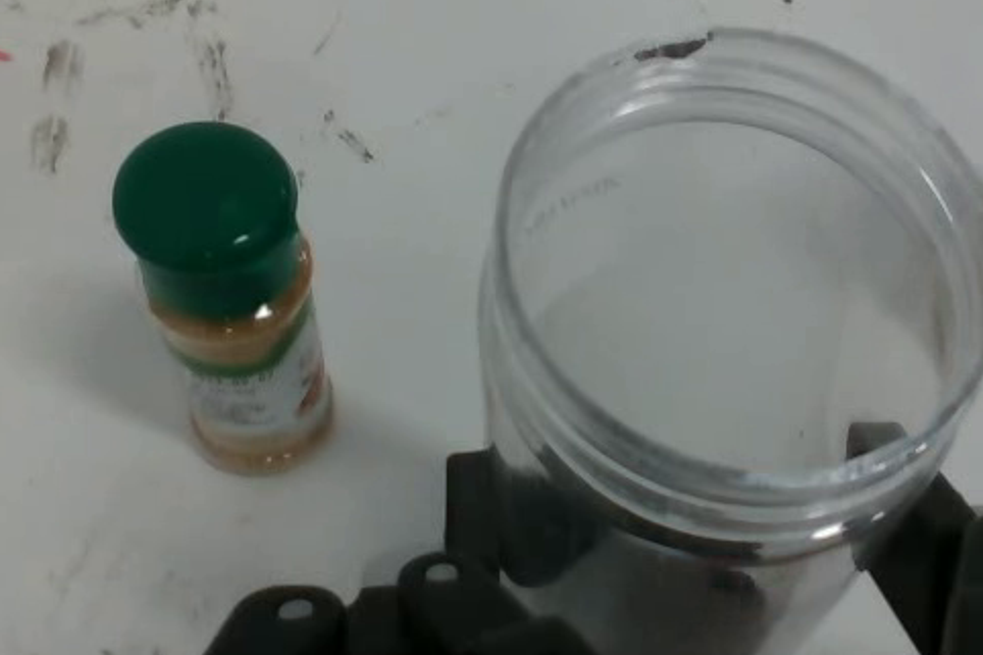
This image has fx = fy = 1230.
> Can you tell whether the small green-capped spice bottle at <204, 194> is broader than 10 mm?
yep
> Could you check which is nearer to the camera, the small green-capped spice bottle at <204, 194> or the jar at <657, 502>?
jar
